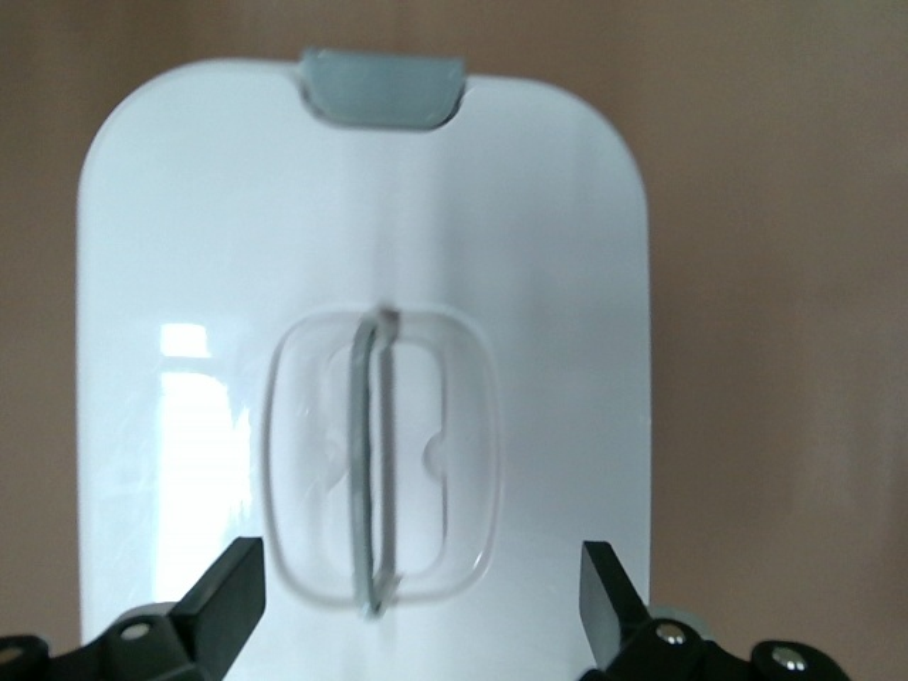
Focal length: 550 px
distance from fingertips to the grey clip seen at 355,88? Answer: about 0.169 meters
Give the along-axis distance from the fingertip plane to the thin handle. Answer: about 0.054 meters
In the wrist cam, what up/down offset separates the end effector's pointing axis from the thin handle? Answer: 0.066 meters up
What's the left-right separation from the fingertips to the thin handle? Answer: 0.021 meters left
